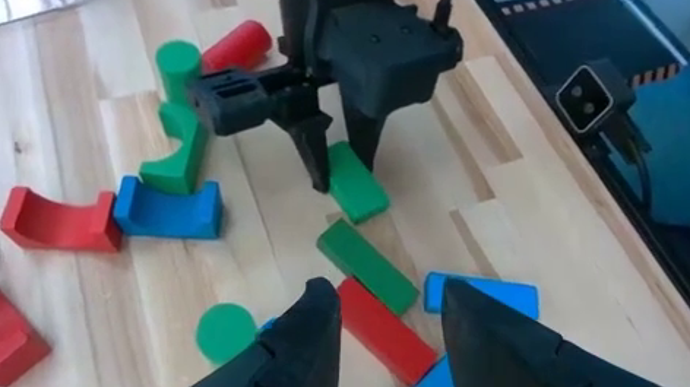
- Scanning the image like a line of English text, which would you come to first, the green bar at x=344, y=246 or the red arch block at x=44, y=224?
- The red arch block
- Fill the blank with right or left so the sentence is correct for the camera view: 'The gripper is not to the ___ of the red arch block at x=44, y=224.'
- Left
